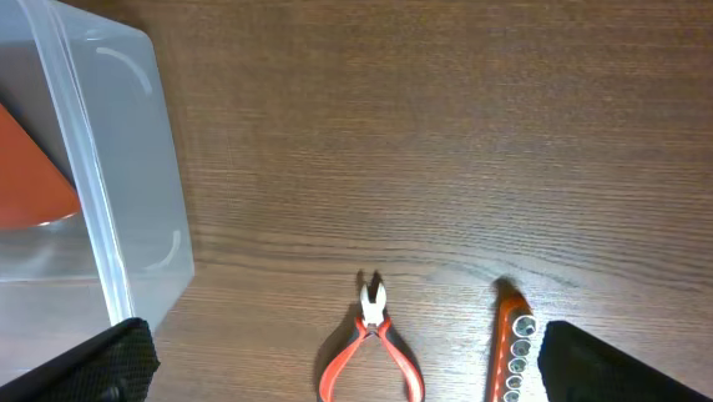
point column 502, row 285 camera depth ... 272mm.
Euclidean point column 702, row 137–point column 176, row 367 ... 380mm.
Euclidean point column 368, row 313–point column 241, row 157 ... 133mm.
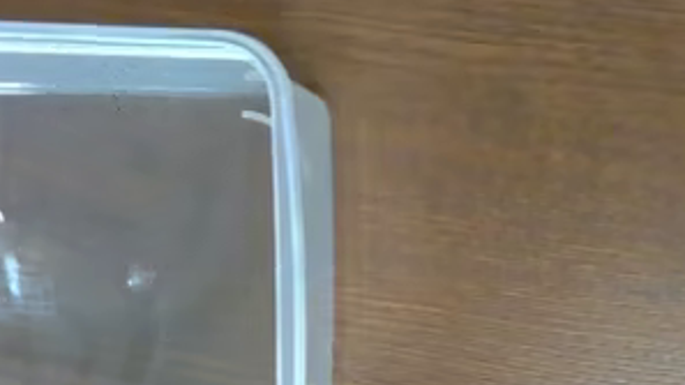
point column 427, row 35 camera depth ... 310mm.
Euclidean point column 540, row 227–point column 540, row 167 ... 25mm.
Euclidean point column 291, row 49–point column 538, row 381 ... 175mm.
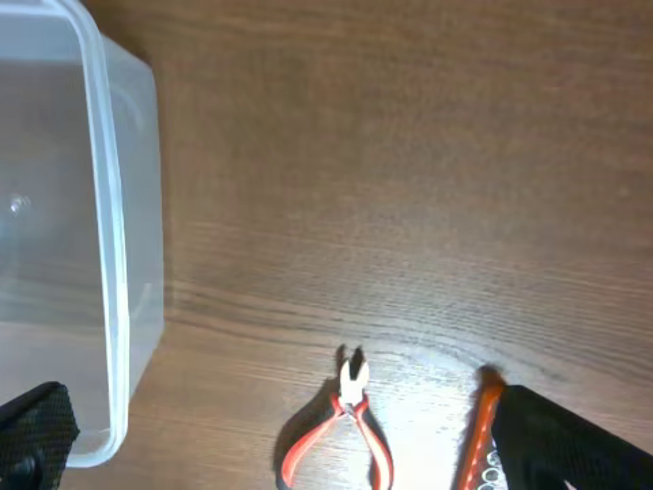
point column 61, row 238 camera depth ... 249mm.
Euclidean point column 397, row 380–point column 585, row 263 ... 131mm.
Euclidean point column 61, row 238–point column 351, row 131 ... 182mm.
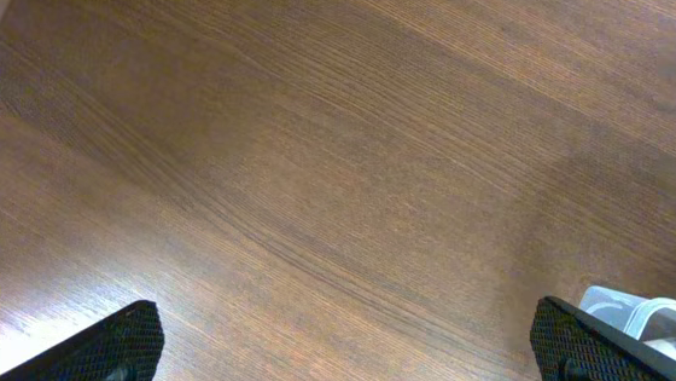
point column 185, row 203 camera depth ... 420mm.
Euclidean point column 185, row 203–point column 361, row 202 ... 187mm.
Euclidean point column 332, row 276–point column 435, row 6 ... 295mm.
